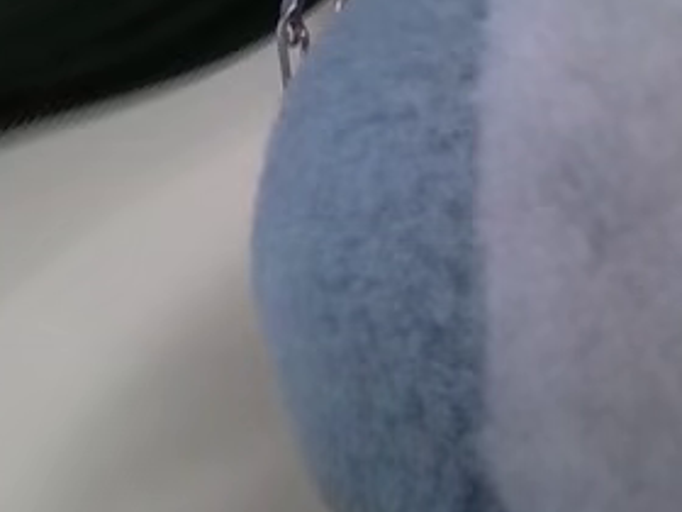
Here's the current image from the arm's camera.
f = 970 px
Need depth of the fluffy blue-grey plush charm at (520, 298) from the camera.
57 millimetres.
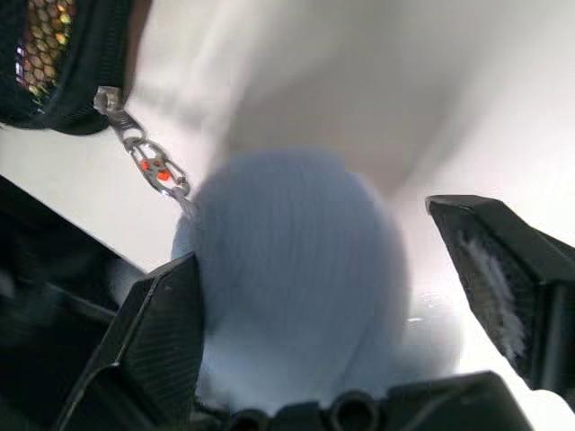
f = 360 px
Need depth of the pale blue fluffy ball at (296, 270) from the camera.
88 millimetres.
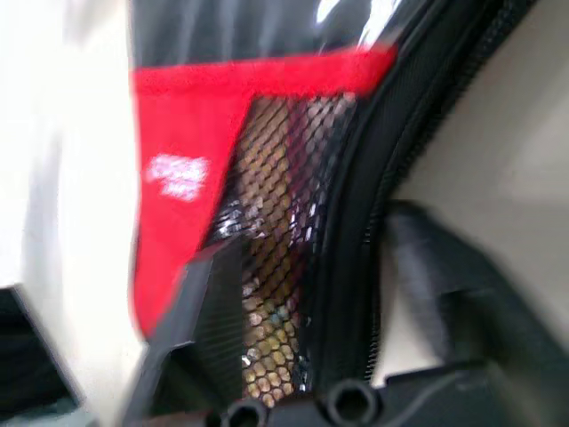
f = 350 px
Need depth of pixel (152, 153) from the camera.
142 millimetres.
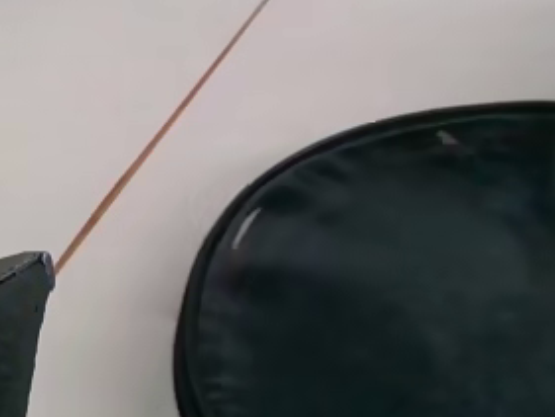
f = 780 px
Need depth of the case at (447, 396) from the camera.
194 millimetres.
